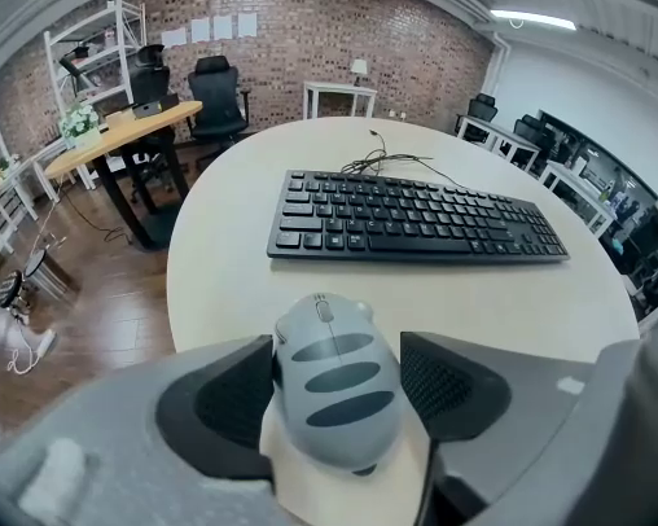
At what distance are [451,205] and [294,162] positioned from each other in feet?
0.81

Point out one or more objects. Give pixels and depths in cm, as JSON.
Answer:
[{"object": "keyboard", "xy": [415, 217], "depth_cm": 19.2}, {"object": "grey mouse", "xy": [333, 375], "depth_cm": 8.4}]

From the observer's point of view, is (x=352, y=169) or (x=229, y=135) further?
(x=229, y=135)

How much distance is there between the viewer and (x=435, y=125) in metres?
2.94

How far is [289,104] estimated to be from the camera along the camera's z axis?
6.945ft

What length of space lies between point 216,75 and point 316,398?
2.44m

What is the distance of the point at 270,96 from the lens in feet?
6.41

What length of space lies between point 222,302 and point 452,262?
0.21 m

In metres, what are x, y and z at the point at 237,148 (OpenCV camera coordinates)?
(-0.187, -0.227, 0.332)

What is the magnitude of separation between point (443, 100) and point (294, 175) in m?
4.26

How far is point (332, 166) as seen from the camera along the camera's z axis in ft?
0.96

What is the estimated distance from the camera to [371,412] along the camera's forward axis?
8.5cm

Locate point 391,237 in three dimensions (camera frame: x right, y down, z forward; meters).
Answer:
(0.059, -0.023, 0.175)

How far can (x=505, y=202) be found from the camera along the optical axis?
23.4cm

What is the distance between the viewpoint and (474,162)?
0.42 m

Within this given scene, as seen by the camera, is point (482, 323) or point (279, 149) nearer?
point (482, 323)

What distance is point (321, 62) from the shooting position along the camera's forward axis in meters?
1.76

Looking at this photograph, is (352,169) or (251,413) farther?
(352,169)
